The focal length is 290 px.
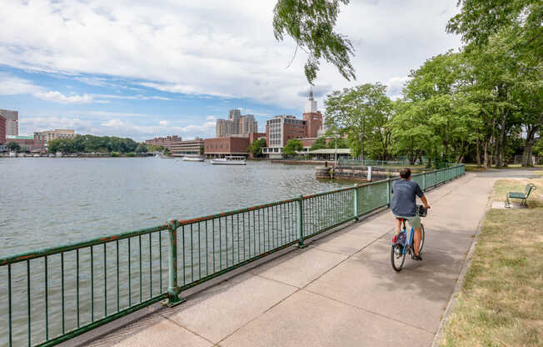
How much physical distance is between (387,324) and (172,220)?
10.6 ft

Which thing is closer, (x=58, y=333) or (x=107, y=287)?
(x=58, y=333)

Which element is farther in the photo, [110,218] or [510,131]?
[510,131]

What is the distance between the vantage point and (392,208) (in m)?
5.58

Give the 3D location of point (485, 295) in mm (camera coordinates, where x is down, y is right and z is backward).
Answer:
(1793, 3152, -4285)

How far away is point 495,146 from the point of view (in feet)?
169

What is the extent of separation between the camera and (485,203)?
1266 cm

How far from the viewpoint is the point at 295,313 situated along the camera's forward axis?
3.99m

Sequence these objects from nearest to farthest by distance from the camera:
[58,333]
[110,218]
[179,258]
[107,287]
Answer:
[58,333], [107,287], [179,258], [110,218]

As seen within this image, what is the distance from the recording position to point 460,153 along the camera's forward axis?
1668 inches

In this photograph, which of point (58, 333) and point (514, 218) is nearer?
point (58, 333)

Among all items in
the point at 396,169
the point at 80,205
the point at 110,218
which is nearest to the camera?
the point at 110,218

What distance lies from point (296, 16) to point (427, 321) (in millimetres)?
5911

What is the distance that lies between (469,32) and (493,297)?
7.34 m

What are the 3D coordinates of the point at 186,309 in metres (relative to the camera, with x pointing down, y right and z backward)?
(1.91, -1.20, -4.09)

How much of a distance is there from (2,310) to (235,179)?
3951 centimetres

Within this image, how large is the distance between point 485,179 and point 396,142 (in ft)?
70.5

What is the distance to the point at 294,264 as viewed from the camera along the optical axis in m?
5.87

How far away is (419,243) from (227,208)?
56.1ft

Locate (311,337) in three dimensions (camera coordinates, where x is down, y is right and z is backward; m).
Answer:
(1.93, 0.47, -3.44)

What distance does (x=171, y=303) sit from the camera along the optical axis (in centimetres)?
425

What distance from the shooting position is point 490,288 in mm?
4527

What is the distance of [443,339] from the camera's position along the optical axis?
3.29 metres
